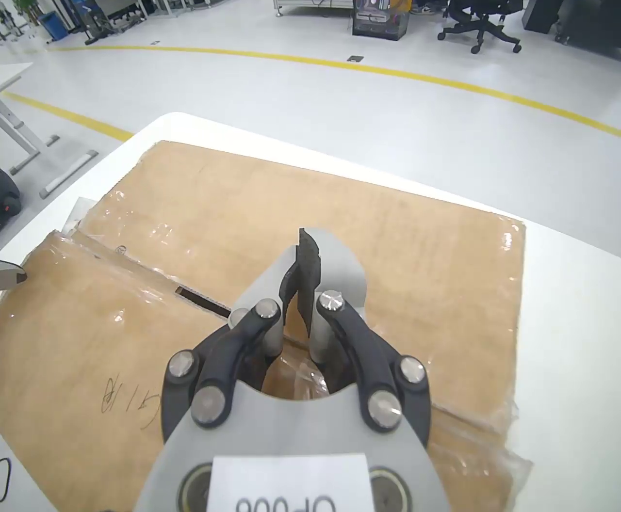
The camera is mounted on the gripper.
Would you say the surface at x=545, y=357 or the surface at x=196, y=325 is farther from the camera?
The surface at x=545, y=357
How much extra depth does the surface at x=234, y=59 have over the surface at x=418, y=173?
97.4 cm
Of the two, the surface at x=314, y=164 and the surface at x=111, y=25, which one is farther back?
The surface at x=111, y=25
